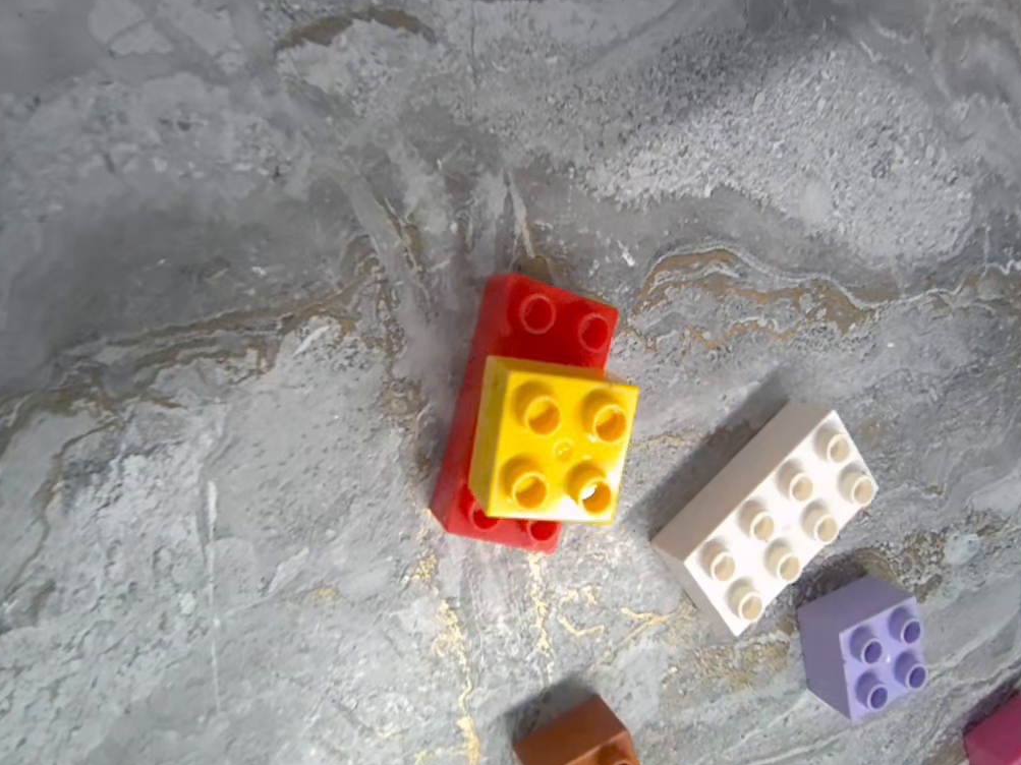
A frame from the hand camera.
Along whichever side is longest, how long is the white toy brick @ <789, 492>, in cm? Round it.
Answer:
approx. 6 cm
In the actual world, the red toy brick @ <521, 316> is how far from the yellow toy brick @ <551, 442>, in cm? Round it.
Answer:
approx. 3 cm
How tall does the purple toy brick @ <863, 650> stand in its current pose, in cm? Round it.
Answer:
approx. 2 cm
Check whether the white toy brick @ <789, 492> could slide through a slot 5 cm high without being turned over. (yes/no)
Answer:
yes
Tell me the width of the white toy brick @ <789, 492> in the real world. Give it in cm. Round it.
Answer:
approx. 4 cm
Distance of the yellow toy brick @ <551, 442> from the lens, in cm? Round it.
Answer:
approx. 15 cm
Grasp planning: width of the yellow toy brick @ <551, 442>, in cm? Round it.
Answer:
approx. 3 cm
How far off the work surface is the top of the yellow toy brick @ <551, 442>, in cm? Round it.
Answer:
approx. 4 cm
